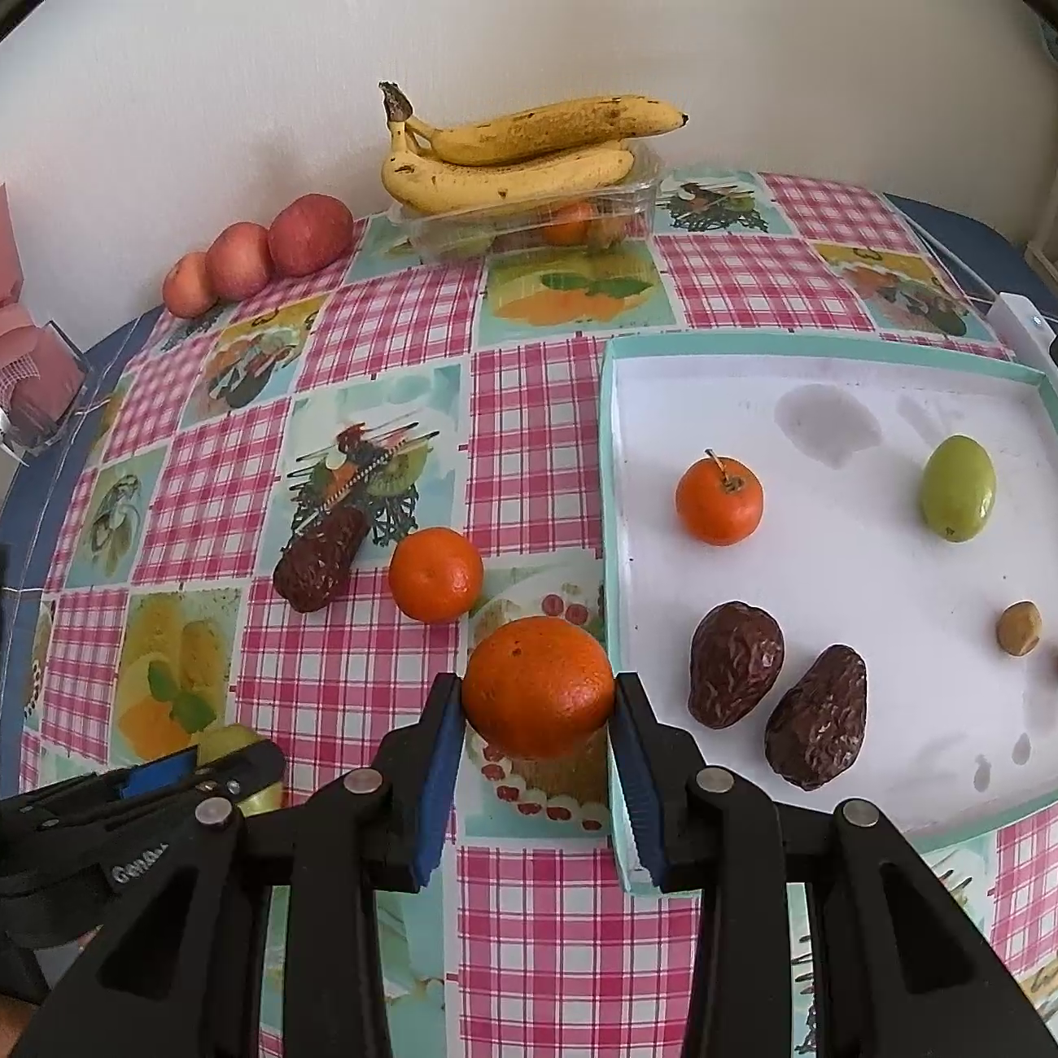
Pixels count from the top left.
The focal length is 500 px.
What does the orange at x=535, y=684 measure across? 3.3 centimetres.
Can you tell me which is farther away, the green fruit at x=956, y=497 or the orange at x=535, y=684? The green fruit.
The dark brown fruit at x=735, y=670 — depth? 15.4 centimetres.
